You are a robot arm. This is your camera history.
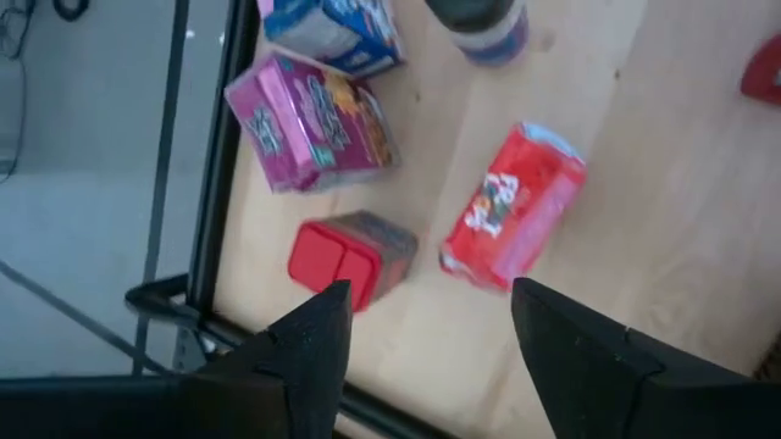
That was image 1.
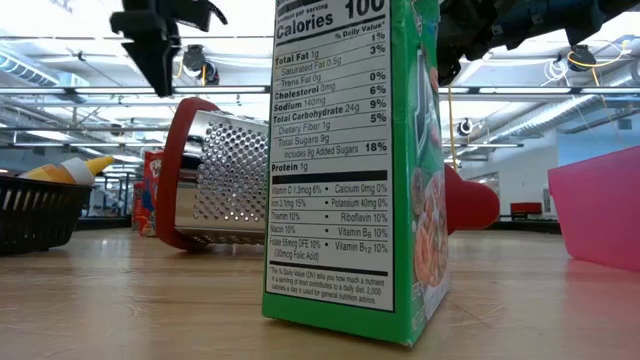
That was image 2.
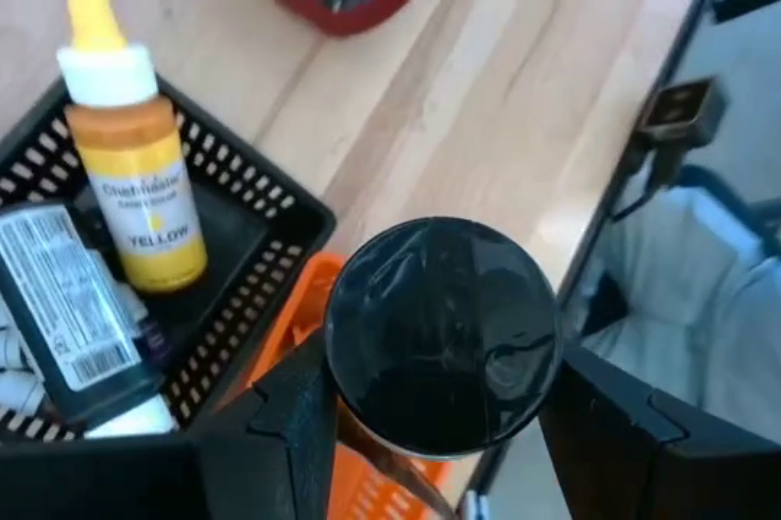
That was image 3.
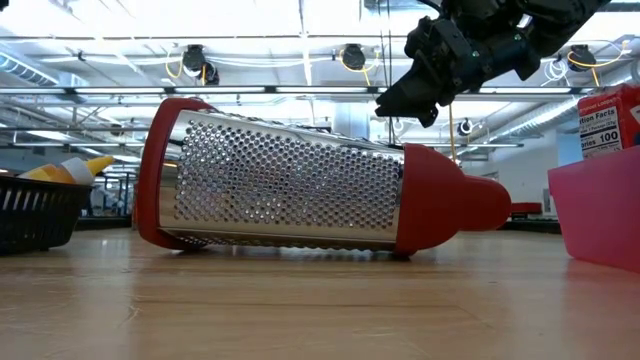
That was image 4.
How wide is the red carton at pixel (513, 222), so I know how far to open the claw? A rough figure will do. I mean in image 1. I'd estimate 0.04 m.
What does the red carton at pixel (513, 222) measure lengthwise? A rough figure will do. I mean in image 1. I'd guess 0.07 m.
